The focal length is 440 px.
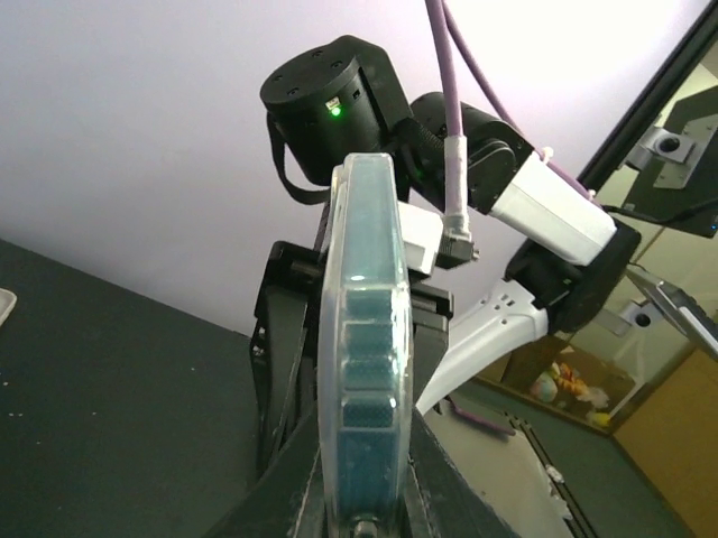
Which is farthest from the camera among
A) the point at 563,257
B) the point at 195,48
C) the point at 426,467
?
the point at 195,48

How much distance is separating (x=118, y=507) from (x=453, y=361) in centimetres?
33.1

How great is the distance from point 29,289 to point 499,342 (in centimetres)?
55.6

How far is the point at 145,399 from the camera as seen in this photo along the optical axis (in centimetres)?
49.2

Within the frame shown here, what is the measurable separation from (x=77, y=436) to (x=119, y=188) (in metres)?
0.371

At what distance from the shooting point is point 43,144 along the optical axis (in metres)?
0.604

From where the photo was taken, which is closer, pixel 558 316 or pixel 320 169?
pixel 320 169

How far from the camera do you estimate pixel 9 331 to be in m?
0.469

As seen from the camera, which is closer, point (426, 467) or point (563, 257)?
point (426, 467)

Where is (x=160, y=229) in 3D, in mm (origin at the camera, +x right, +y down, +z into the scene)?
(-307, -66, 675)

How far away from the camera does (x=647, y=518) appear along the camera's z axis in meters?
2.713

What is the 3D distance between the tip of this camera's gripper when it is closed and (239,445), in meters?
0.468

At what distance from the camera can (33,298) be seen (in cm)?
52.6

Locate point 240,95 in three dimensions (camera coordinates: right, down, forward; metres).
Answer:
(-0.166, -0.244, 0.607)

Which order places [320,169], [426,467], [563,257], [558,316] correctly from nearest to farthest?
[426,467]
[320,169]
[563,257]
[558,316]

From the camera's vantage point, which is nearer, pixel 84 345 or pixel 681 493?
pixel 84 345

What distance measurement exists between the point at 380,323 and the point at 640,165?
2.549ft

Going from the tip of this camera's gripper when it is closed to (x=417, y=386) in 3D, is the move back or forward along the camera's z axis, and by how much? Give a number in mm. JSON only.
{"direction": "forward", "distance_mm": 116}

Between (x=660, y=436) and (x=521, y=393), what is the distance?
1009 millimetres

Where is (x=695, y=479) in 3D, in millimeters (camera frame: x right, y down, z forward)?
(2220, 1376, 2891)

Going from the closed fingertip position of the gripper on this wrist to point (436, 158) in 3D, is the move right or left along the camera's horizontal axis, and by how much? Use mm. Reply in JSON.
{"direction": "right", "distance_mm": 45}

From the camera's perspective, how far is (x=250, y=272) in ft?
2.381

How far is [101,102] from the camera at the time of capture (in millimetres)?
592

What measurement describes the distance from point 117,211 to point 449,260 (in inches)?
24.77

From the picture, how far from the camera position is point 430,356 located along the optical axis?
216mm

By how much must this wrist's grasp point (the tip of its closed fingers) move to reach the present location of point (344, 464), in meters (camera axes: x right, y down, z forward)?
(-0.003, -0.007, -0.036)

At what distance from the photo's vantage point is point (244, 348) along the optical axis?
0.669m
